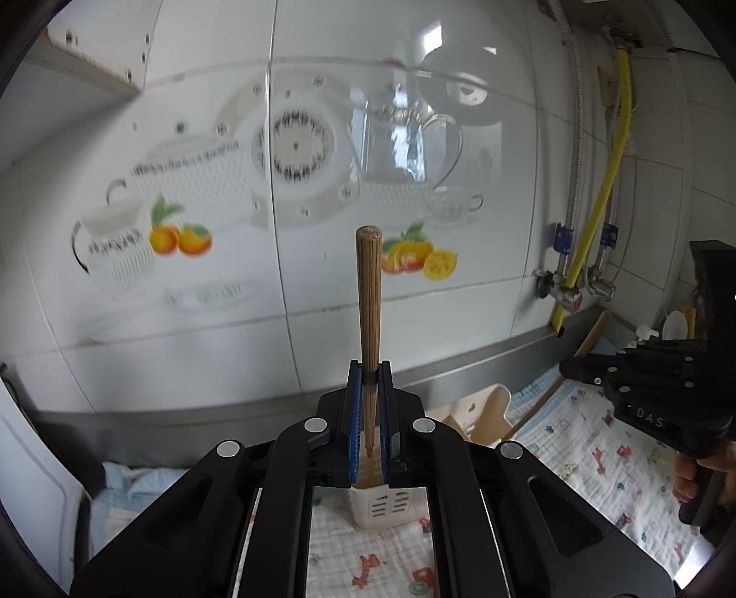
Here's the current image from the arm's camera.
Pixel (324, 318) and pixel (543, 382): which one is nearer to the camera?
It looks like pixel (324, 318) is nearer.

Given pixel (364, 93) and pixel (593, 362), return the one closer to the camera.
Pixel (593, 362) is the nearer one.

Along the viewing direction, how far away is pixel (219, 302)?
Pixel (219, 302) sits about 25.0 centimeters away.

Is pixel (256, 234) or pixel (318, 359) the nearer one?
Looks like pixel (256, 234).

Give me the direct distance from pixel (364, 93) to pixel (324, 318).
It's about 23.1 centimeters.

